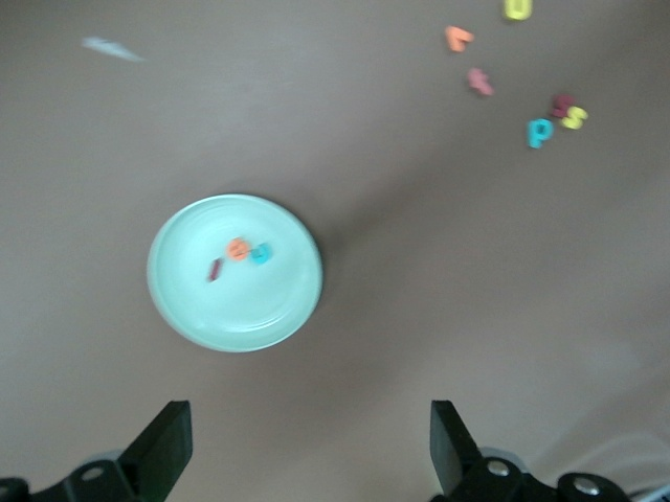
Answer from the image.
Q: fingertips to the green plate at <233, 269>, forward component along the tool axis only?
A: About 13.0 in, forward only.
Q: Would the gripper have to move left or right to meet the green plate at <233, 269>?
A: Left!
